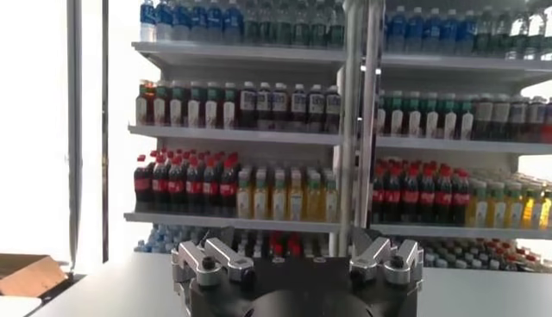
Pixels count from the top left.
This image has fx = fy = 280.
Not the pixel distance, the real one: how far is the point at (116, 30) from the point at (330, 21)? 1.29 meters
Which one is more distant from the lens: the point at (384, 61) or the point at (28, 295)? The point at (28, 295)
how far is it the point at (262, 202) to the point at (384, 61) 0.80 meters
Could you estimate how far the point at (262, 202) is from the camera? 1.17 meters
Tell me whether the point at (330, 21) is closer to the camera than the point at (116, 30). Yes
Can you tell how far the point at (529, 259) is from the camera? 1.17 meters
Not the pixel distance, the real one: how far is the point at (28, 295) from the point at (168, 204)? 1.20 meters
